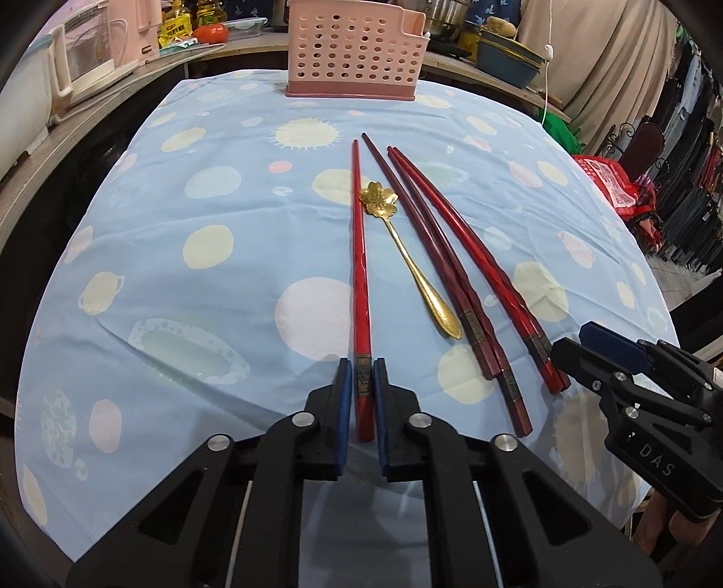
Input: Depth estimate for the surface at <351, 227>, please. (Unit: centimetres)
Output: It's 17.4 centimetres away.
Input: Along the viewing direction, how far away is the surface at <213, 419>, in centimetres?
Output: Roughly 10.4 centimetres from the viewpoint.
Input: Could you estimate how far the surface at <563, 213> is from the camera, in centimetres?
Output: The camera is 23.4 centimetres from the surface at <563, 213>.
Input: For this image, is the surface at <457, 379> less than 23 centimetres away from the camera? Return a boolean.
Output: True
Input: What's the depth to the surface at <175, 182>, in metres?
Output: Roughly 0.181 metres from the viewpoint.
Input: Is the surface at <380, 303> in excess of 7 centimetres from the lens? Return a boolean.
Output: True
